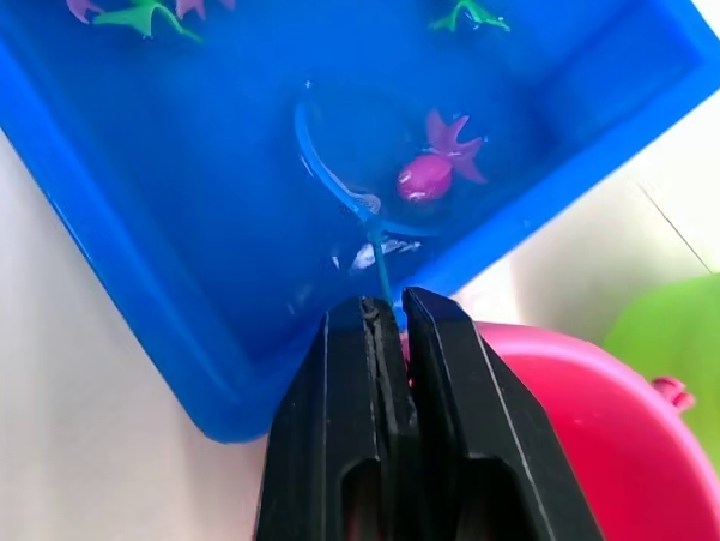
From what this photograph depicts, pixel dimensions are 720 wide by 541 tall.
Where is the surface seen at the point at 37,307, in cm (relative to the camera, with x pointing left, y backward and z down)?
(11.7, -17.0, 1.3)

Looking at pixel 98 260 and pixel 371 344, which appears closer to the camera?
pixel 371 344

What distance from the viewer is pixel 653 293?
0.239m

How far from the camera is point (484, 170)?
210mm

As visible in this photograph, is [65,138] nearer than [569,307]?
Yes

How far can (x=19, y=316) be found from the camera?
168 mm

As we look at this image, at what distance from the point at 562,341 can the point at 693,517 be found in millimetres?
65

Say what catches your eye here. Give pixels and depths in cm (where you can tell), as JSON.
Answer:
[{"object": "pink fish", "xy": [425, 175], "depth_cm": 19.3}, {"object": "net", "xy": [361, 198]}]

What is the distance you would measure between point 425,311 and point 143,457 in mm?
140

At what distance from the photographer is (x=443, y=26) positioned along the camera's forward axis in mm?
214

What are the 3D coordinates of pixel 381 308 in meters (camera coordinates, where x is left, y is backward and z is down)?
(-0.004, -0.082, 0.007)

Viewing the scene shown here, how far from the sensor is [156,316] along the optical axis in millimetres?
102

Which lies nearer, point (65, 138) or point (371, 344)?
point (371, 344)

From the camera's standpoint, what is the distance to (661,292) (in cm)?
23.4

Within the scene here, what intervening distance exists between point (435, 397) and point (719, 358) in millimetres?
163

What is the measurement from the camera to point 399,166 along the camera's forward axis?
0.640 ft

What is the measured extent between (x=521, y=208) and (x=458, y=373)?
8.8 cm

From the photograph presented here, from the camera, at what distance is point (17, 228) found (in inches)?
6.77
